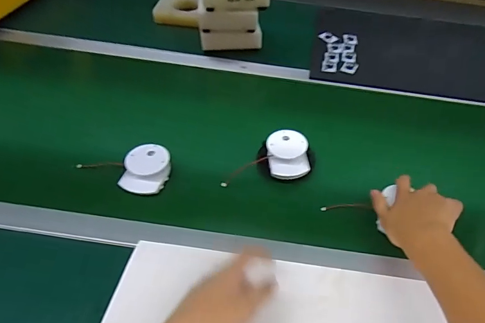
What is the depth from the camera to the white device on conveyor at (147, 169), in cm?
58.6
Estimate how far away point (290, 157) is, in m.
0.601
